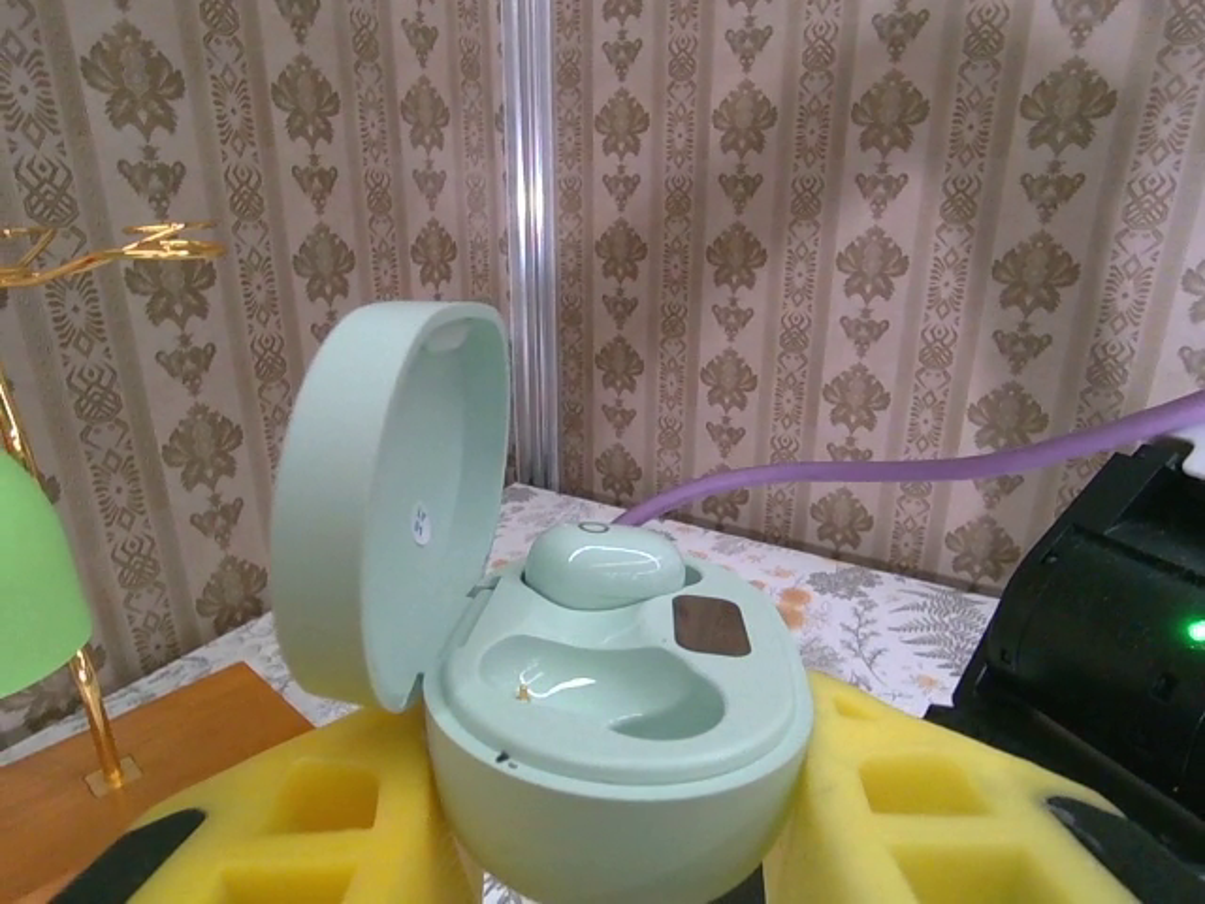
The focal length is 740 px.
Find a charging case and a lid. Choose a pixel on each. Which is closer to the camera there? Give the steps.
Charging case: pixel (616, 748), depth ≈ 6.1 cm
Lid: pixel (417, 490), depth ≈ 8.5 cm
Depths: 6.1 < 8.5
Answer: charging case
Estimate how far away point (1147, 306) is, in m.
0.61
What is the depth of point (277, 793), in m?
0.07
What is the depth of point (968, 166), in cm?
64.9
